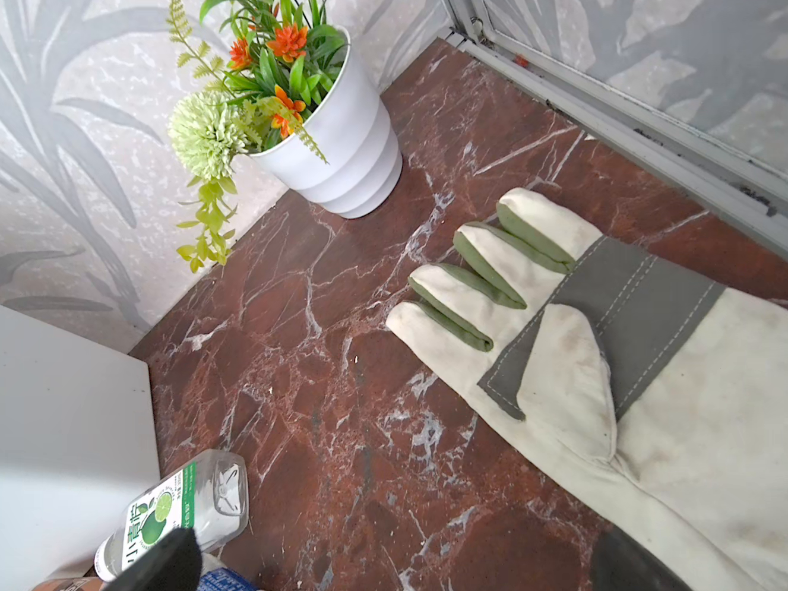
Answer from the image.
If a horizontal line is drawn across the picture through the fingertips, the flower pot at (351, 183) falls above it.
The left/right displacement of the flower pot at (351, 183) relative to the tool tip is 0.031 m to the left.
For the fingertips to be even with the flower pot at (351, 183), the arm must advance 0.316 m.
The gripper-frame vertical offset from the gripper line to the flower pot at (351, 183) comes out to 0.026 m up.
